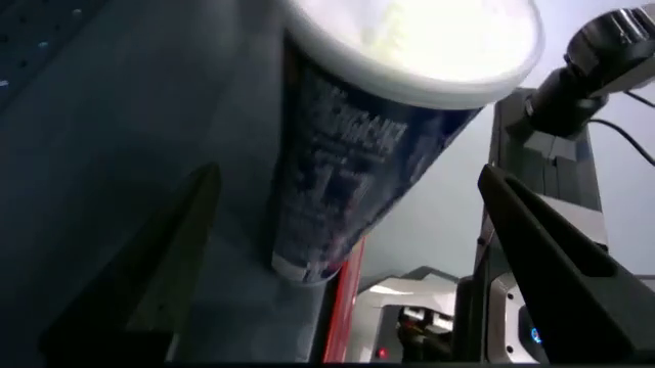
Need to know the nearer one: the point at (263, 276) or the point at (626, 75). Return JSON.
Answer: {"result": "point at (263, 276)"}
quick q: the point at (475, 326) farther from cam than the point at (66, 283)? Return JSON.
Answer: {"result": true}
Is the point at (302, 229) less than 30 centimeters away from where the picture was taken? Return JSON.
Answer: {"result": true}
